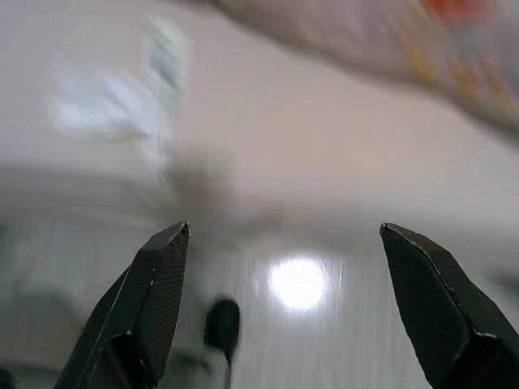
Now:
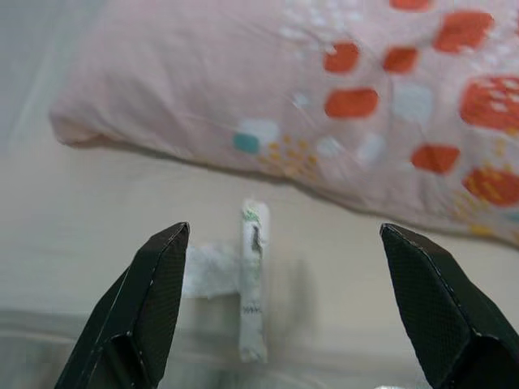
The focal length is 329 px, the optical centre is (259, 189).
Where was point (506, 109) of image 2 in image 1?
out of view
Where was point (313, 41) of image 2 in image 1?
out of view
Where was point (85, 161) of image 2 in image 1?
out of view
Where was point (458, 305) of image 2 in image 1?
on the gripper
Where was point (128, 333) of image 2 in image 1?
on the gripper
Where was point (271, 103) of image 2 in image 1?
out of view
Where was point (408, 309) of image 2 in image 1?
on the gripper
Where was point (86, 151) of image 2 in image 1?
out of view
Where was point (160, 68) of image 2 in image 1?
out of view
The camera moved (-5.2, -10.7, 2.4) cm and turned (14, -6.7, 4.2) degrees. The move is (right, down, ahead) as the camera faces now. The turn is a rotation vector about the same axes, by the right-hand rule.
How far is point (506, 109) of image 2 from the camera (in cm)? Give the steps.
Match in image 1: out of view, so can't triangulate
Estimated depth ≈ 20.9 cm
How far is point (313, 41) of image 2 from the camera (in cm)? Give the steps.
Match in image 1: out of view, so can't triangulate
Estimated depth ≈ 24.6 cm
